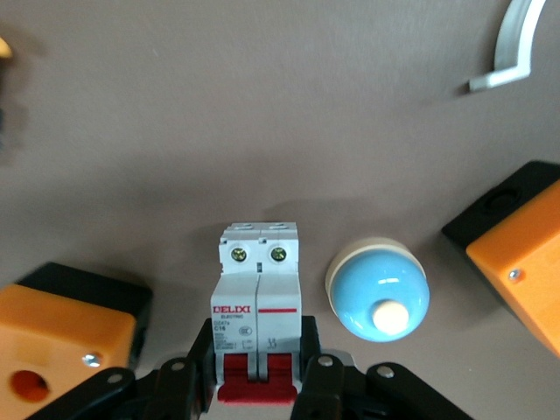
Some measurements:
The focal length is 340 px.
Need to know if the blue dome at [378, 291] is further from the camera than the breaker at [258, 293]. Yes.
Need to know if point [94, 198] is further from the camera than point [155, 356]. No.
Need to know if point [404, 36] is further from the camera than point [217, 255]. No.
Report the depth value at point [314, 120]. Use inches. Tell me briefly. About 7.8 in.
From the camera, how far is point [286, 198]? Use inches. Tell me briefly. 8.4 in from the camera.
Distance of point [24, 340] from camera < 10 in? Yes.
